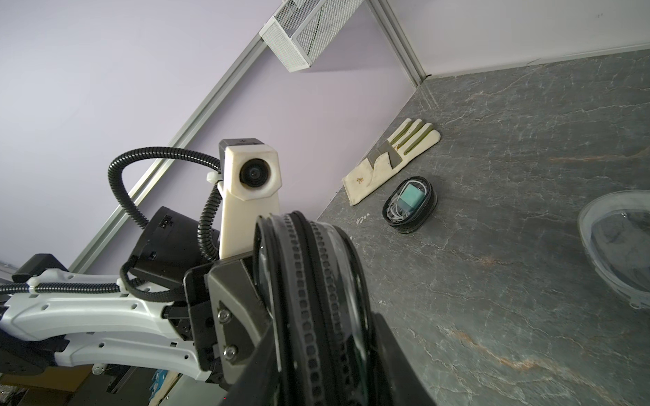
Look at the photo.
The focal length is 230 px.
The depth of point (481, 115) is 18.2 inches.
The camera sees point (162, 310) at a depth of 9.2 inches.
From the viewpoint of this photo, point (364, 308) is 3.2 inches away.
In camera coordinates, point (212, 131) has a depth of 21.8 inches.
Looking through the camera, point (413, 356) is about 12.8 inches away.
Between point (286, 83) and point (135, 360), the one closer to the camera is point (135, 360).
